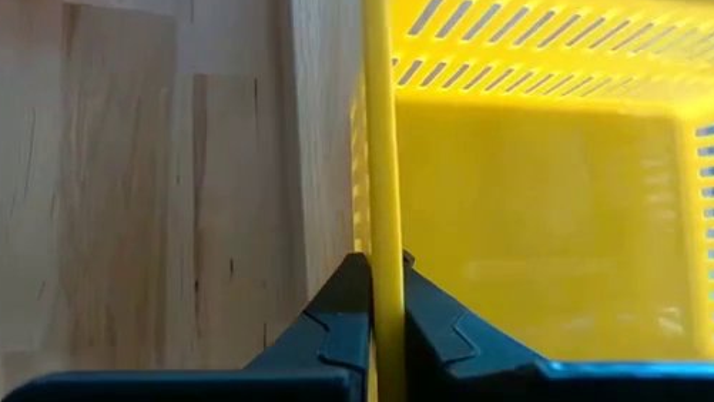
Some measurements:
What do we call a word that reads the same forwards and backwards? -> A word that reads the same in both directions is called a palindrome.
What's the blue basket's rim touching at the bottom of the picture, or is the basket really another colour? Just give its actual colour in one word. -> Yellow
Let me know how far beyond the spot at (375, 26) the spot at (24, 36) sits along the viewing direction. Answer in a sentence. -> How much farther the spot at (24, 36) is than the spot at (375, 26) from the camera: 57mm.
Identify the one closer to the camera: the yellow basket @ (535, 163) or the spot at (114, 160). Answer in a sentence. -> Comparing the yellow basket @ (535, 163) with the spot at (114, 160), the nearer to the camera is the spot at (114, 160).
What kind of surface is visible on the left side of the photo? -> A wooden surface
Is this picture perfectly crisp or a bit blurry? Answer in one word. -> Blurry
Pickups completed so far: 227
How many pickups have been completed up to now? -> 227 pickups
